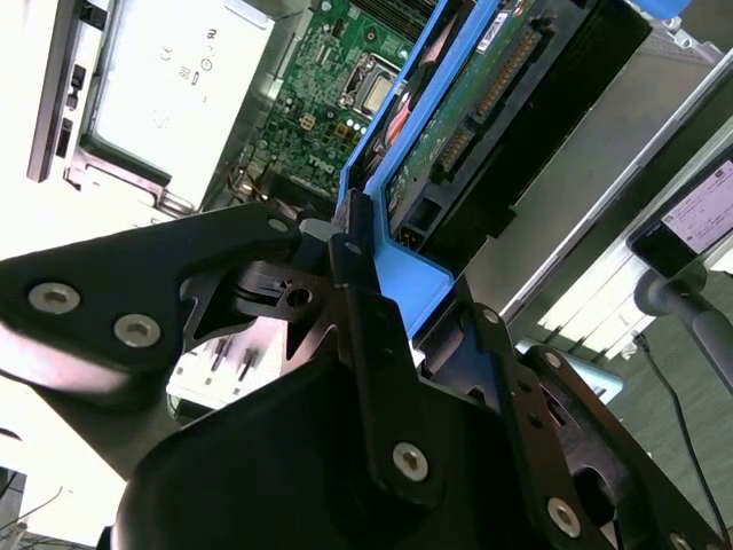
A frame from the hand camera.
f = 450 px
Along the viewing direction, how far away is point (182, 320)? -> 7 centimetres
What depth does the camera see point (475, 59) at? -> 14 centimetres
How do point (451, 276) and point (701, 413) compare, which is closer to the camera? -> point (451, 276)
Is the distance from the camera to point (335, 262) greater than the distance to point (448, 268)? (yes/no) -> no
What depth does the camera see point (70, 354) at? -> 6 centimetres
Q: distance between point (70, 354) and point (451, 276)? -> 10 centimetres
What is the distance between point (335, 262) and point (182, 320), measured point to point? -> 4 centimetres
